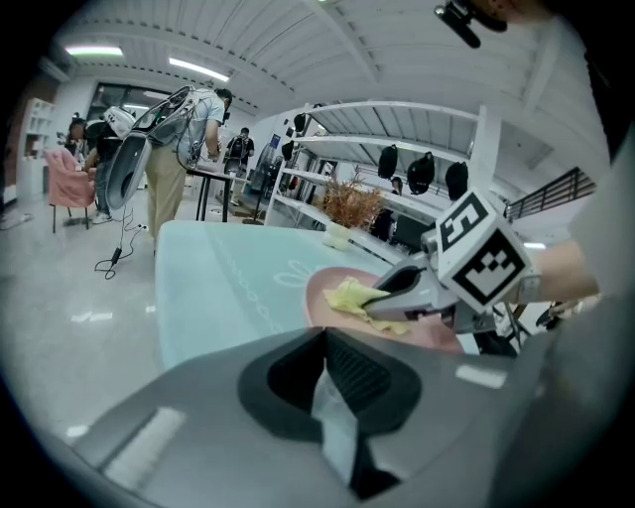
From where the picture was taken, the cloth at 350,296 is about 20.2 cm away.
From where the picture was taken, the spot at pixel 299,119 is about 149.5 cm away.
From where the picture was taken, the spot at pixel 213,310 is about 13.2 cm away.
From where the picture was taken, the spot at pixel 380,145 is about 103.6 cm away.
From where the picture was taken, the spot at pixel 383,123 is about 127.5 cm away.
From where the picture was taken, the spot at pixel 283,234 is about 43.1 cm away.
